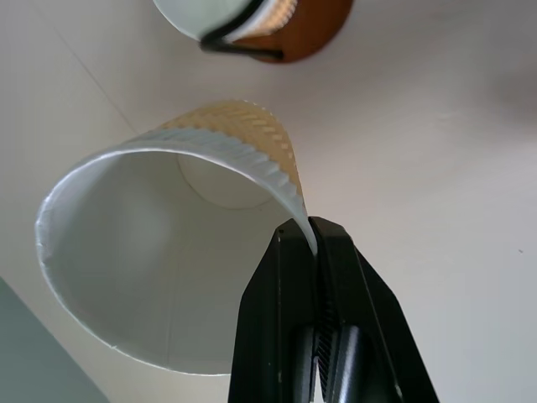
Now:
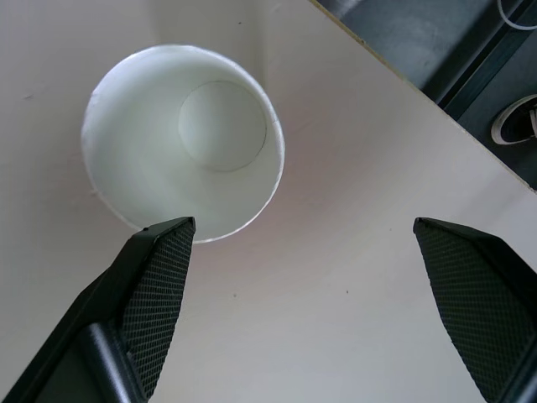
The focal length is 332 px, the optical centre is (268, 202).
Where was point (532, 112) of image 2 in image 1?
out of view
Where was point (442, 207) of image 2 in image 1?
out of view
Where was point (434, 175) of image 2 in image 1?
out of view
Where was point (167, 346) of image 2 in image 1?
on the gripper
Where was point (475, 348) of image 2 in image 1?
on the gripper
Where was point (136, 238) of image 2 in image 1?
on the gripper
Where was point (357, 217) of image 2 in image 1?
out of view
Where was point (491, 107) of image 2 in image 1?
out of view
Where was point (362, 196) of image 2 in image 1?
out of view
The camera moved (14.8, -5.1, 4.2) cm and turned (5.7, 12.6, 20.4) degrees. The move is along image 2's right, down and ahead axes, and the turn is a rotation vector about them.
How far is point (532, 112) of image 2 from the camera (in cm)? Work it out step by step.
Same point in image 1: out of view, so can't triangulate
Estimated depth ≈ 86.1 cm
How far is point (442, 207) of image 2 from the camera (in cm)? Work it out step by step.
Same point in image 1: out of view, so can't triangulate
Estimated depth ≈ 22.9 cm
